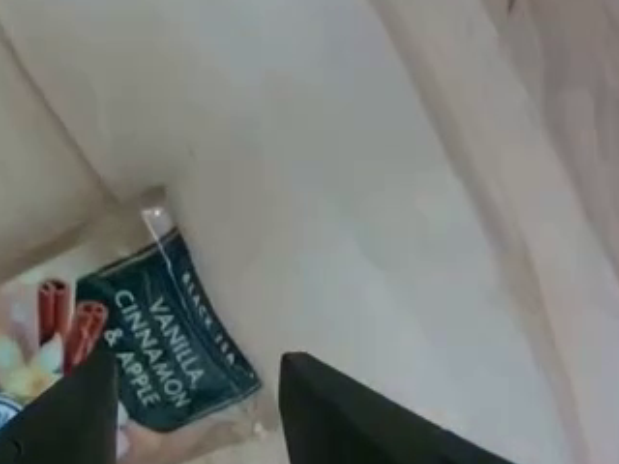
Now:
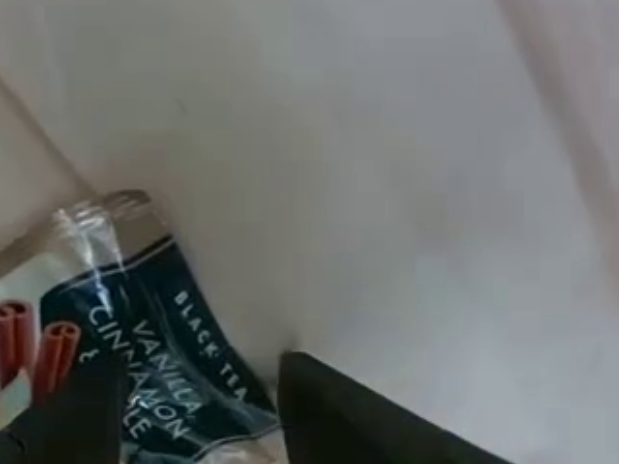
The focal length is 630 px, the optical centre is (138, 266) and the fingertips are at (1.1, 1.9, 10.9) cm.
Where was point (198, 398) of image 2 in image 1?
[200, 367]
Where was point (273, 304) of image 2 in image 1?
[255, 296]
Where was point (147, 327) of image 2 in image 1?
[163, 304]
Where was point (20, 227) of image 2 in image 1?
[62, 225]
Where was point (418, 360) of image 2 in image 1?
[366, 345]
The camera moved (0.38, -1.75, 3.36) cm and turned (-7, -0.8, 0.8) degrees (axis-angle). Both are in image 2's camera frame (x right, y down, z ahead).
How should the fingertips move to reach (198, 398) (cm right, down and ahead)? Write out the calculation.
In image 1: (200, 367)
Lens distortion: small
Corrected for the turn = (200, 367) rotated by (7, 0.8, -0.8) degrees = (209, 288)
Disparity in y = 288 − 398 = -110 px
Pixels from centre = 288 − 266 = 22 px
Depth = (focal length × move down − pixels from centre × move ahead) ÷ disparity = (630 × (-1.75) − 22 × 3.36) ÷ (-110) = (-1102.5 − 73.92) ÷ (-110) = -1176.42 ÷ (-110) = 10.7 cm
Right of the camera = (x − centre x) × depth ÷ focal length = (198 − 138) × 10.7 ÷ 630 = 1.0 cm
Down from the camera = (y − centre y) × depth ÷ focal length = (398 − 266) × 10.7 ÷ 630 = 2.2 cm
From the fingertips = (right, down, depth) − fingertips = (1.0, 2.2, 10.7) − (1.1, 1.9, 10.9) = (-0.1, 0.3, -0.2) cm
Would closing now pinch that exact spot? yes
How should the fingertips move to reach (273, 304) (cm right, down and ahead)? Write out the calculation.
In image 1: (255, 296)
Lens distortion: small
Corrected for the turn = (255, 296) rotated by (7, 0.8, -0.8) degrees = (264, 217)
Disparity in y = 217 − 304 = -87 px
Pixels from centre = 217 − 266 = -49 px
Depth = (focal length × move down − pixels from centre × move ahead) ÷ disparity = (630 × (-1.75) − (-49) × 3.36) ÷ (-87) = (-1102.5 − (-164.64)) ÷ (-87) = -937.86 ÷ (-87) = 10.8 cm
Right of the camera = (x − centre x) × depth ÷ focal length = (273 − 138) × 10.8 ÷ 630 = 2.3 cm
Down from the camera = (y − centre y) × depth ÷ focal length = (304 − 266) × 10.8 ÷ 630 = 0.7 cm
From the fingertips = (right, down, depth) − fingertips = (2.3, 0.7, 10.8) − (1.1, 1.9, 10.9) = (1.2, -1.2, -0.1) cm
Would closing now pinch that exact spot? maybe
